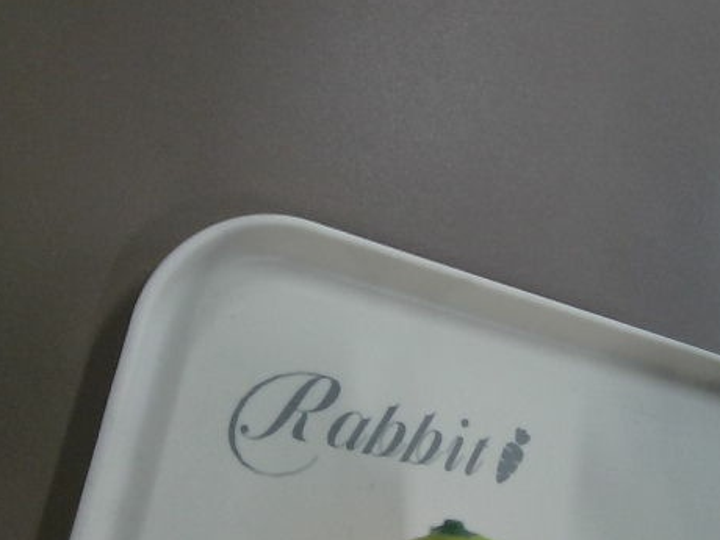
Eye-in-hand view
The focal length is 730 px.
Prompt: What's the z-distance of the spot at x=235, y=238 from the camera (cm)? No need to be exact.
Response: About 18 cm from the camera.

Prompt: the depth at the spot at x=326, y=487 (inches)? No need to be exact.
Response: 7 in.

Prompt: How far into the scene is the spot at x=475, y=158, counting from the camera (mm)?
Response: Roughly 225 mm.

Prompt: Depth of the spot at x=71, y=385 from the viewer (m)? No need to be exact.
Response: Roughly 0.17 m from the viewpoint.

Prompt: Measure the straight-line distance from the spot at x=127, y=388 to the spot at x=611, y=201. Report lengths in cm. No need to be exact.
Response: It's about 17 cm.

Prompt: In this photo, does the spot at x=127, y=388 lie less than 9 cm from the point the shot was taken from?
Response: No

